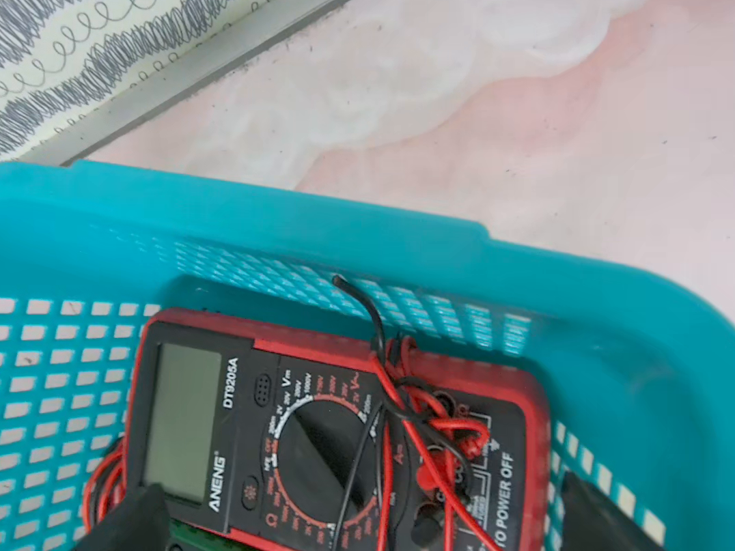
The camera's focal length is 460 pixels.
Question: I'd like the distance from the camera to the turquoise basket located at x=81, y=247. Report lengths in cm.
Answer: 20.2

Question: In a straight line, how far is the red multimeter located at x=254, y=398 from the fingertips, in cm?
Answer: 11.4

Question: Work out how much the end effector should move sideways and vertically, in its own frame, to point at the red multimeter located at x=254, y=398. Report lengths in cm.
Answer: left by 4.5 and down by 5.6

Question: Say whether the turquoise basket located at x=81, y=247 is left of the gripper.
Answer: yes

